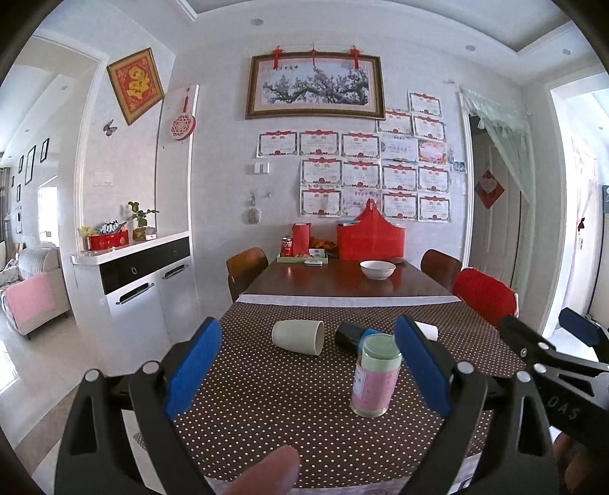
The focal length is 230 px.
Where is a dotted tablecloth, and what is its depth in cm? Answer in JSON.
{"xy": [285, 400], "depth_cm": 36.5}
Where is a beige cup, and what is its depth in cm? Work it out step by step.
Location: (298, 337)
Opposite edges: (297, 353), (299, 319)
Size in the image = √((299 - 297)² + (353 - 319)²) = 34 px
True size ≈ 7.7 cm
Distance = focal length · true size / size in the image = 230 · 7.7 / 34 = 52.1 cm
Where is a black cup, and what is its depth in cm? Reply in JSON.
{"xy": [348, 334], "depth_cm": 50.2}
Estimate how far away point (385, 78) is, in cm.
134.1
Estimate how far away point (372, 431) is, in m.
0.284
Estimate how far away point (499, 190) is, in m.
1.804
